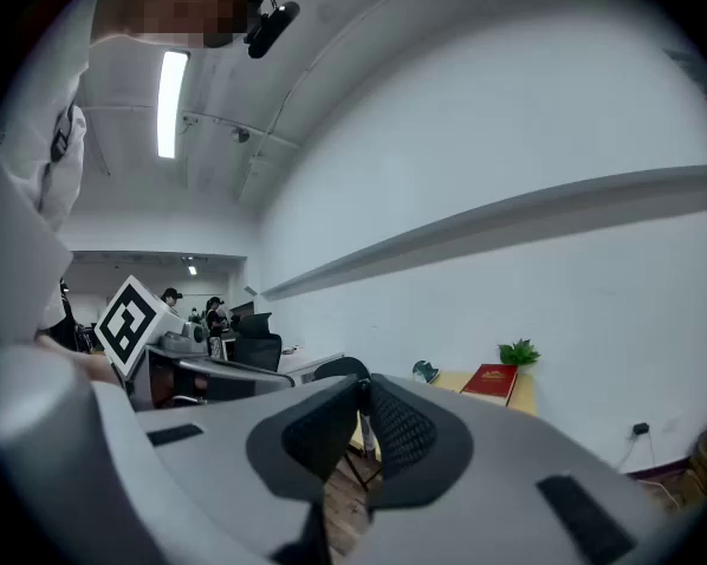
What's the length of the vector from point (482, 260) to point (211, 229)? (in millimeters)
Roughly 3557 mm.

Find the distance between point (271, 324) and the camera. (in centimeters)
Depth: 290.0 cm.

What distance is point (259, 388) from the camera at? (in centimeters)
The depth is 14.3 cm.

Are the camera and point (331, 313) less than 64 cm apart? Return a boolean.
False

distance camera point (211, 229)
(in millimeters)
Roughly 2505 mm from the viewpoint.

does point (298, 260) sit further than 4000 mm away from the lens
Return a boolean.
False

